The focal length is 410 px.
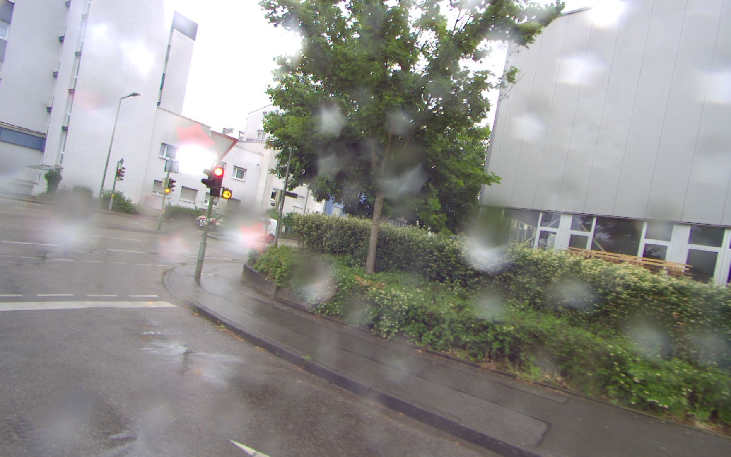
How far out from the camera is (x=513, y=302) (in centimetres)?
728

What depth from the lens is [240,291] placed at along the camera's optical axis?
33.4ft

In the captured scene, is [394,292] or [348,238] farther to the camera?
[348,238]

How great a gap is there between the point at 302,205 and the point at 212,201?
1191 centimetres

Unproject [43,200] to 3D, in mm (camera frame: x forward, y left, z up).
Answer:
(29085, 22599, 1876)

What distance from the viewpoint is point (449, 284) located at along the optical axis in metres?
7.80

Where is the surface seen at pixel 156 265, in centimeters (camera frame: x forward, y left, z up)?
(1358, 692, -117)

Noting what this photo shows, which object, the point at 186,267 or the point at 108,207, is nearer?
the point at 186,267

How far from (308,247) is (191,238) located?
15.9 metres

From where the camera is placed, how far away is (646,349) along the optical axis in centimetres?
536

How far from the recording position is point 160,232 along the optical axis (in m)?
23.9

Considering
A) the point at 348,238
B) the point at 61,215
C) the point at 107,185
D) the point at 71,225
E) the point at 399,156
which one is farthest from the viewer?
the point at 107,185

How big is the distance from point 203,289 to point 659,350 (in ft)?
29.6

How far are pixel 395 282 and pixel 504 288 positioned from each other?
2078mm

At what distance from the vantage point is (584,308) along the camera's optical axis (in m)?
6.22

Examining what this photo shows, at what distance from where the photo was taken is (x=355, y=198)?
16.5 metres

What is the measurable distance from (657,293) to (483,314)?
2.31m

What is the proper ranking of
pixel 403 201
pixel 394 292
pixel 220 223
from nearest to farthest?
pixel 394 292, pixel 403 201, pixel 220 223

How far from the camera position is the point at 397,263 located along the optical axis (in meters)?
9.55

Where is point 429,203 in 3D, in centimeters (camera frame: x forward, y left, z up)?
(1060, -165, 63)

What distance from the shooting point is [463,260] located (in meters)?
8.04

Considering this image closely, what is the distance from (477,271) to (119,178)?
103 ft

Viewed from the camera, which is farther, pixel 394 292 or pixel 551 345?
pixel 394 292
